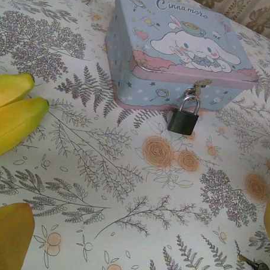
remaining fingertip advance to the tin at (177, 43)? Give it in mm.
213 millimeters
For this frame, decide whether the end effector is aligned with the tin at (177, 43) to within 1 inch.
no
